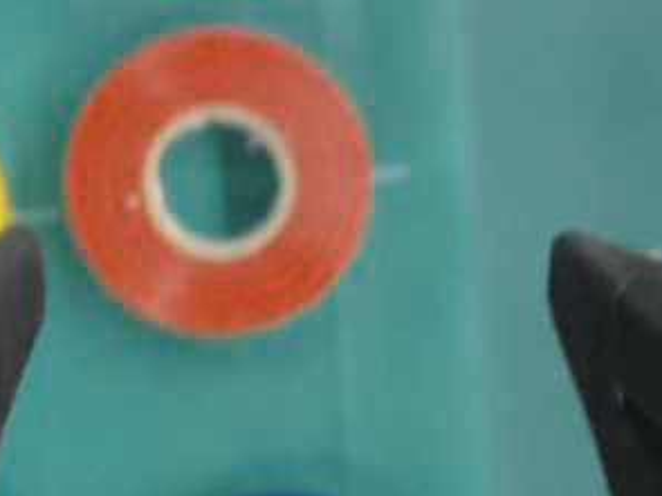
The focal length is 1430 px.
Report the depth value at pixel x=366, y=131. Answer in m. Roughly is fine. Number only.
0.37
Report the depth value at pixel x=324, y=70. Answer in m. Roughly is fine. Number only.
0.35
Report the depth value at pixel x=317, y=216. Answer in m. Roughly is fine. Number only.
0.35
